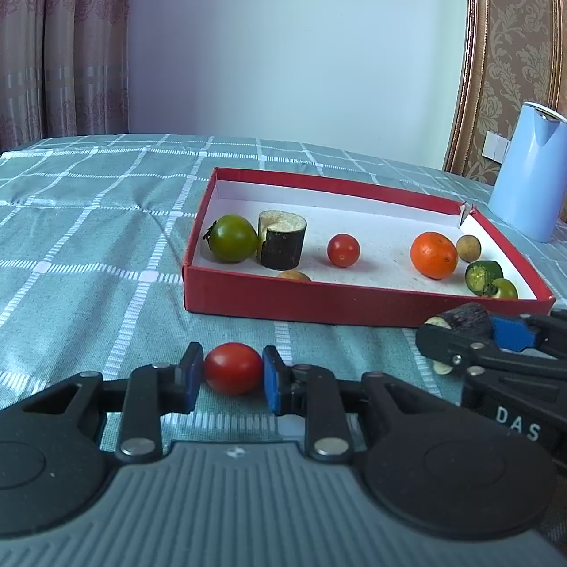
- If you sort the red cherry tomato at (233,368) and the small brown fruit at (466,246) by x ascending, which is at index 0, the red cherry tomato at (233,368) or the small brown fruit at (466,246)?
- The red cherry tomato.
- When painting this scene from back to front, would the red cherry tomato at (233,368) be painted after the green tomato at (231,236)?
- Yes.
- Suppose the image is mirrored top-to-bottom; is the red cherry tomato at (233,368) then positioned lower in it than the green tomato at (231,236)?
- No.
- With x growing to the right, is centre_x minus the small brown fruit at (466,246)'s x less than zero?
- Yes.
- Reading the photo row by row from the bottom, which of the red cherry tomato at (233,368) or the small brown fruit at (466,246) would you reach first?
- The red cherry tomato.
